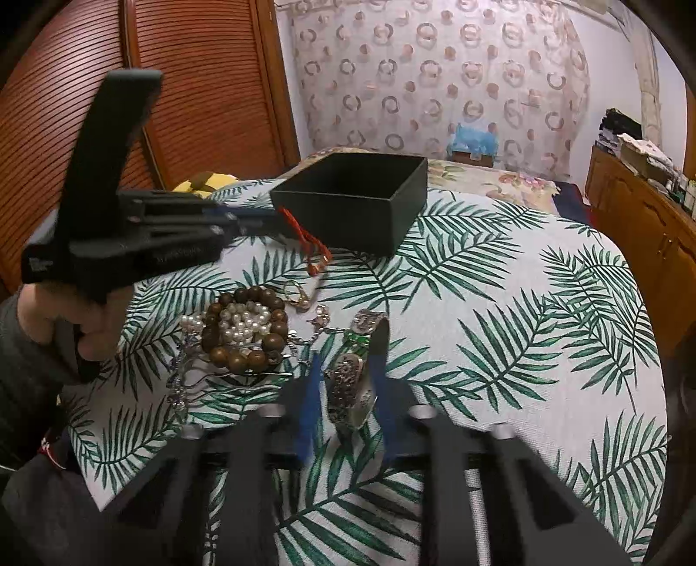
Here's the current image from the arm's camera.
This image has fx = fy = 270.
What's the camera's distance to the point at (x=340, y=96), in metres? 1.742 metres
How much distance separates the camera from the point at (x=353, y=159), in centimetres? 30.6 centimetres
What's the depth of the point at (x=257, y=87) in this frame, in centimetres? 97.7 centimetres
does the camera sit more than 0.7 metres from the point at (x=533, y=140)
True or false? true
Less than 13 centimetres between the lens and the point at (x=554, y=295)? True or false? false
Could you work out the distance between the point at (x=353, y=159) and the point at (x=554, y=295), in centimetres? 27.1 centimetres
